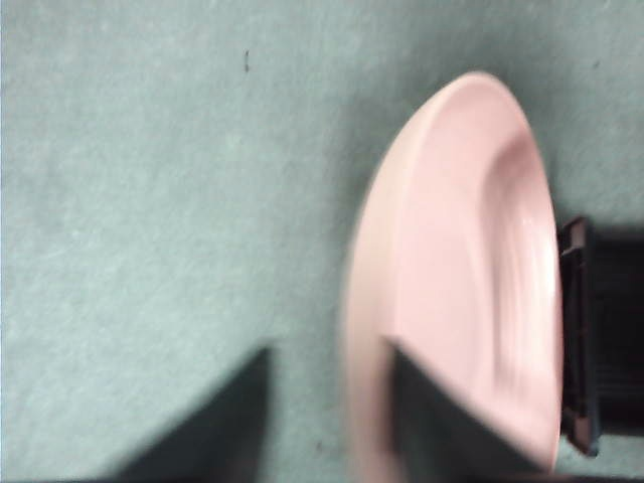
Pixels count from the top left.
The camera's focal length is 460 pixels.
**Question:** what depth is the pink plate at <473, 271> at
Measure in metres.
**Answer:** Approx. 0.21 m.

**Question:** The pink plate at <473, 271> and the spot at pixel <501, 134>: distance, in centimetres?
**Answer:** Approx. 7 cm.

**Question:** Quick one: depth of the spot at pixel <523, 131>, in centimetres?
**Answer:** Approx. 24 cm.

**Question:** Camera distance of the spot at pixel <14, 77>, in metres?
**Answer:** Approx. 0.36 m.

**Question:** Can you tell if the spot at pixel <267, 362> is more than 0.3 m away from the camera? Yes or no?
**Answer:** No.

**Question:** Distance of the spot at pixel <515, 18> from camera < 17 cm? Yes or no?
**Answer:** No.

